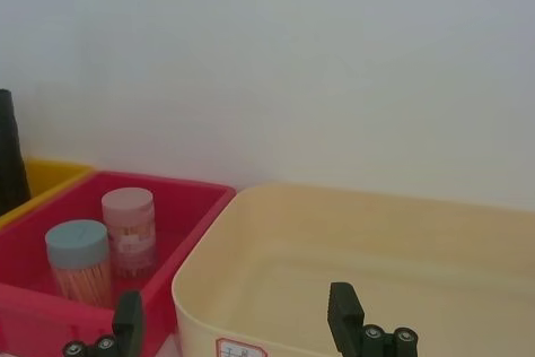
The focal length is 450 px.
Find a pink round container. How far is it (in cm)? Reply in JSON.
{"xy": [126, 206], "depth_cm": 41.3}
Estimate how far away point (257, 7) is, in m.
0.41
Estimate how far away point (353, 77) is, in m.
0.41
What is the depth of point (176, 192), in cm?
49.2
